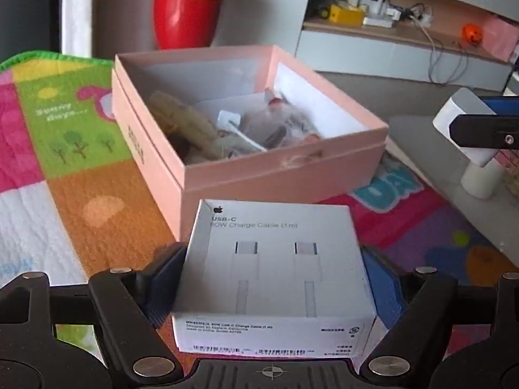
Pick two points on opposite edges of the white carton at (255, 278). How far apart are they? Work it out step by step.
Actual size ≈ 5.8 cm
Edges: (181, 275), (368, 284)
Size in pixels = √((368 − 181)² + (284 − 275)²) = 187 px
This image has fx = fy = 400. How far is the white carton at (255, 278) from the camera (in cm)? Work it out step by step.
Depth = focal length × actual size / size in pixels = 400 × 5.8 / 187 = 12.4 cm
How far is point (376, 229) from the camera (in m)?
0.336
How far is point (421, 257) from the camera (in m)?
0.312
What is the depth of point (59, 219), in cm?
27.3
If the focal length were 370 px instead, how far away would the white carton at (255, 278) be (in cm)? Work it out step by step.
Depth = focal length × actual size / size in pixels = 370 × 5.8 / 187 = 11.5 cm
